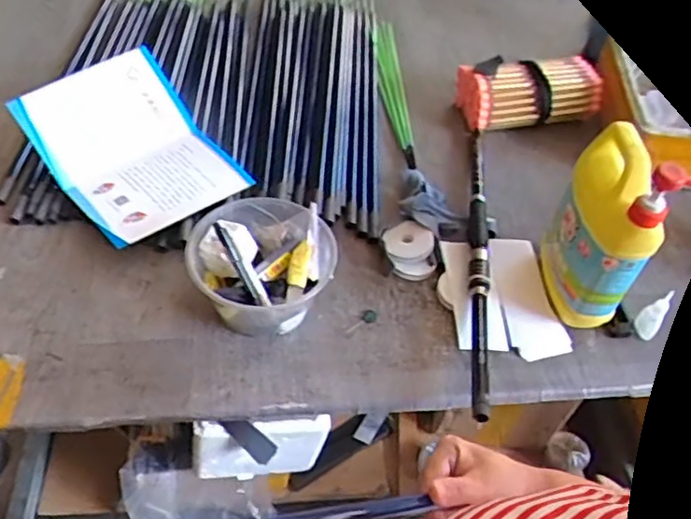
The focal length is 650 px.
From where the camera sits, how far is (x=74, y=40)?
4.071 ft

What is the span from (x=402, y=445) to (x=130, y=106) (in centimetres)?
86.3

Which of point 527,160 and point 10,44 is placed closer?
point 527,160

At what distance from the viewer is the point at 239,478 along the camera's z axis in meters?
1.16

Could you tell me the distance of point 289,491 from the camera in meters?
1.31

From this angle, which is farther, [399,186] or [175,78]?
[175,78]

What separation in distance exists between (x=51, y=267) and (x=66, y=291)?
4.8 centimetres

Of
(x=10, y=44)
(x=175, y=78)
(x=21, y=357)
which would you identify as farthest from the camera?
(x=175, y=78)

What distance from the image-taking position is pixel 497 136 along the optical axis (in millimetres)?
1050

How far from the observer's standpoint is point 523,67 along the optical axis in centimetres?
105.5

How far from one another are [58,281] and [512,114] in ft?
2.37

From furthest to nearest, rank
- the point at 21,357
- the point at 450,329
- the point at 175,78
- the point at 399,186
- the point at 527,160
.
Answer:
the point at 175,78
the point at 527,160
the point at 399,186
the point at 450,329
the point at 21,357

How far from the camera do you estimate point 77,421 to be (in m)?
0.68

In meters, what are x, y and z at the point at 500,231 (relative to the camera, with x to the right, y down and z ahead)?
(0.218, -0.040, 0.910)

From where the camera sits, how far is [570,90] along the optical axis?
1.06 meters

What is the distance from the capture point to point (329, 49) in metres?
1.49

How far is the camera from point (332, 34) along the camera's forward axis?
1.44 meters

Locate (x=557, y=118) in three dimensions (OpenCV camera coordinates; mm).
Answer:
(349, -233, 1068)

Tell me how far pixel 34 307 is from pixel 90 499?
0.66 m

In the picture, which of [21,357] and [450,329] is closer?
[21,357]

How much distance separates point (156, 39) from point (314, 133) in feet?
1.74

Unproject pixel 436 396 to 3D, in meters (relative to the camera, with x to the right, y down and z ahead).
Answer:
(0.104, 0.156, 0.739)

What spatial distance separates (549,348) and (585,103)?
0.48m
